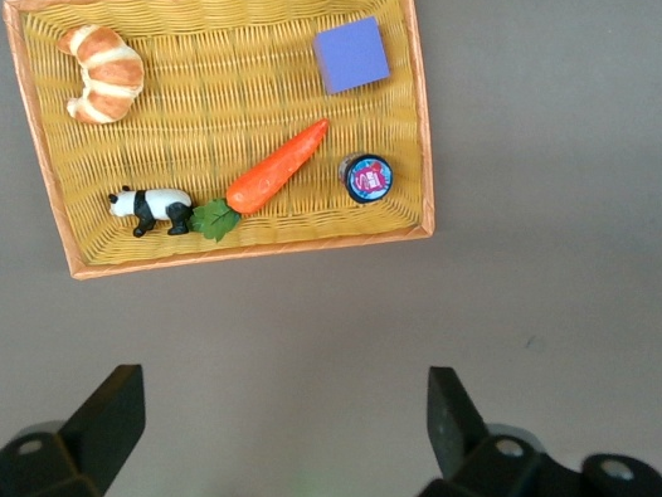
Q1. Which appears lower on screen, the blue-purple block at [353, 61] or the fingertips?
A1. the fingertips

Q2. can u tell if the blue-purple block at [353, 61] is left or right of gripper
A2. right

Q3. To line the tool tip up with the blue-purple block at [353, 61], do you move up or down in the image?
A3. up

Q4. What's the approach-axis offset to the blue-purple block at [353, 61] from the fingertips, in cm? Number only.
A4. 34.2

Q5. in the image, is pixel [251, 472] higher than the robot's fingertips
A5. no

